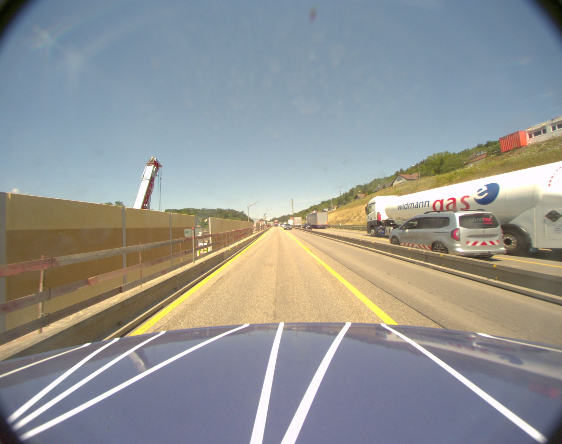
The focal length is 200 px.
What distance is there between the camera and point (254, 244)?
16.0 metres

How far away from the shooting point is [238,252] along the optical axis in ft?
36.4

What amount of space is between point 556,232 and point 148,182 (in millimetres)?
28967

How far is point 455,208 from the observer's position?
9.89m

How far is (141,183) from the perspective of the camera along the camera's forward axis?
21870 mm

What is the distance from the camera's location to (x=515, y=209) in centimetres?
746

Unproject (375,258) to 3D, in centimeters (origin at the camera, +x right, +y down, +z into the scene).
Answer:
(407, 148, 861)

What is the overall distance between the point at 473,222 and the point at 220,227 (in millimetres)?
28476

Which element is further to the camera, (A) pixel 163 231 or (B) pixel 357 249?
(A) pixel 163 231

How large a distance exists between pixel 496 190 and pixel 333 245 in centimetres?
824

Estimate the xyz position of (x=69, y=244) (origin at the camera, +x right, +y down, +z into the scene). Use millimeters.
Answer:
(-9032, 863, 8399)

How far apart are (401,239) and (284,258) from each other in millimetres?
5660

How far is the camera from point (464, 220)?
21.2 feet

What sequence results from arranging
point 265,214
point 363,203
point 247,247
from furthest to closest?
point 363,203 → point 265,214 → point 247,247

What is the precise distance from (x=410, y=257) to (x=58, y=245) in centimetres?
1358

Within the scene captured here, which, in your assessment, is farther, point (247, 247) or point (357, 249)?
point (247, 247)

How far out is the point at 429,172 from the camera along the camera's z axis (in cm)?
7486

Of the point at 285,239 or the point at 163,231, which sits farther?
the point at 285,239

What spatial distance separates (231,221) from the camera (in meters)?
37.9

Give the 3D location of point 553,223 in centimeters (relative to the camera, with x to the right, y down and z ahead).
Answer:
(885, -2, 644)

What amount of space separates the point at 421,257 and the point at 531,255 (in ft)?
9.73

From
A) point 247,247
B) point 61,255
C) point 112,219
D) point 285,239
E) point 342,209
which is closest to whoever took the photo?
point 61,255

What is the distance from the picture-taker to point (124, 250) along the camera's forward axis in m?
11.3
